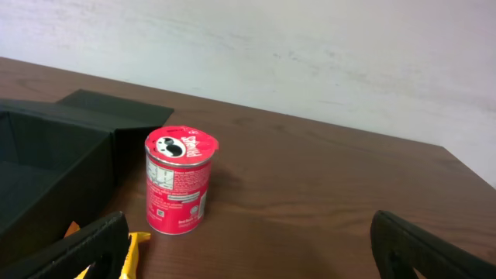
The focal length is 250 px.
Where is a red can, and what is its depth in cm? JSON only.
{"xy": [181, 147], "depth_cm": 25.2}
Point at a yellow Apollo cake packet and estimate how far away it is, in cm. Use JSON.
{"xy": [140, 236], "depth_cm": 24.4}
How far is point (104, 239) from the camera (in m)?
0.08
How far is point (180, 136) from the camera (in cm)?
26.8
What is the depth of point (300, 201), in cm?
36.3
